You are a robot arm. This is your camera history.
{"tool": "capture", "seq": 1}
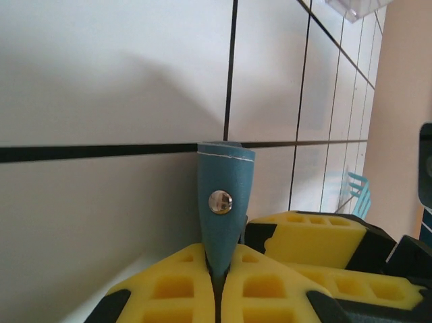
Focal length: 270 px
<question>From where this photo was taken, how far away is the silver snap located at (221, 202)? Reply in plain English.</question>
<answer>In this image, the depth of the silver snap located at (221, 202) is roughly 7.4 centimeters.</answer>
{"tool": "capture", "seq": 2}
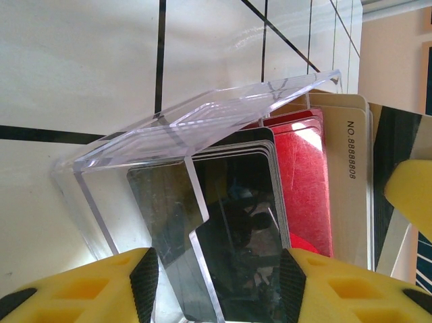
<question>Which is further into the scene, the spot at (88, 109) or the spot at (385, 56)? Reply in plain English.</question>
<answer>Comparing the spot at (385, 56) and the spot at (88, 109), the more distant object is the spot at (385, 56).</answer>
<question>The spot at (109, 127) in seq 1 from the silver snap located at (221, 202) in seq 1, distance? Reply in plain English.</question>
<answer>distance from the spot at (109, 127) in seq 1 to the silver snap located at (221, 202) in seq 1 is roughly 4.2 centimeters</answer>
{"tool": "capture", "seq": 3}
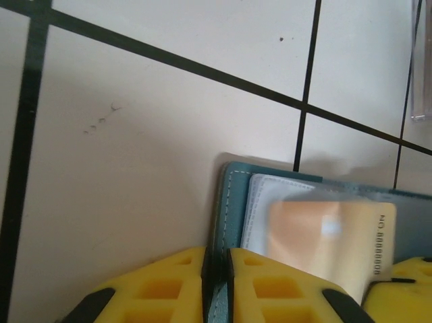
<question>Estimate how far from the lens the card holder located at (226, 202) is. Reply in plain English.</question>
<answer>The depth at the card holder located at (226, 202) is 9.5 centimeters.</answer>
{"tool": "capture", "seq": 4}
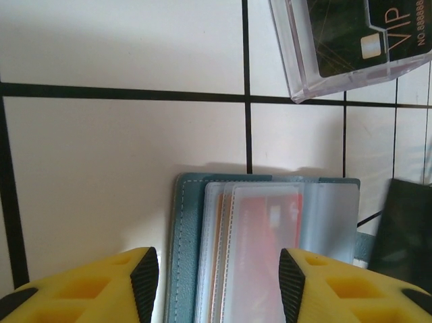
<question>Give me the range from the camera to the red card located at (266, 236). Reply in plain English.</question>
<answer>From the viewpoint of this photo, the red card located at (266, 236) is 13.4 centimeters away.</answer>
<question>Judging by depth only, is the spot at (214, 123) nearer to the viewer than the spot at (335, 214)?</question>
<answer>Yes</answer>
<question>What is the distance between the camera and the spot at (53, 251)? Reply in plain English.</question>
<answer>The distance between the lens and the spot at (53, 251) is 8.7 centimeters.</answer>
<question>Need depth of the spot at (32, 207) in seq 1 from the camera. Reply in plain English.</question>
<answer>The image puts the spot at (32, 207) in seq 1 at a depth of 6.9 centimeters.</answer>
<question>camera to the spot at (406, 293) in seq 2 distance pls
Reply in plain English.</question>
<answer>The camera's distance to the spot at (406, 293) in seq 2 comes out to 6.1 centimeters.</answer>
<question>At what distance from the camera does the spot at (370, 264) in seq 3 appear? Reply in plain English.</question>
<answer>Looking through the camera, the spot at (370, 264) in seq 3 is about 10.7 centimeters away.</answer>
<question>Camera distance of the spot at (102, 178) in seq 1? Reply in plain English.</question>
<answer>From where the picture was taken, the spot at (102, 178) in seq 1 is about 8.4 centimeters away.</answer>
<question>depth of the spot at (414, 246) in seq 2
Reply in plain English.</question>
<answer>In camera coordinates, the spot at (414, 246) in seq 2 has a depth of 49.9 centimeters.</answer>
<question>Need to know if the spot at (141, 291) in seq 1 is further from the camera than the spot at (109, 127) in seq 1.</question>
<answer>No</answer>
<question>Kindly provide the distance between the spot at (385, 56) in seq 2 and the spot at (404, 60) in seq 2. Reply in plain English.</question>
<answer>The distance from the spot at (385, 56) in seq 2 to the spot at (404, 60) in seq 2 is 3.3 centimeters.</answer>
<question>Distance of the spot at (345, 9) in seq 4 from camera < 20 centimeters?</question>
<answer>Yes</answer>
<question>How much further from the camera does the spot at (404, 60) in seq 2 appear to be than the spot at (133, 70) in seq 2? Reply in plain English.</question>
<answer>Measured from the camera, the spot at (404, 60) in seq 2 sits behind the spot at (133, 70) in seq 2 by 41.4 centimeters.</answer>
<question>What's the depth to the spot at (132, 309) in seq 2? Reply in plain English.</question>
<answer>The depth at the spot at (132, 309) in seq 2 is 7.0 centimeters.</answer>
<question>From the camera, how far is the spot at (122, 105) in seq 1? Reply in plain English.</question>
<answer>The z-distance from the camera to the spot at (122, 105) in seq 1 is 8.6 centimeters.</answer>
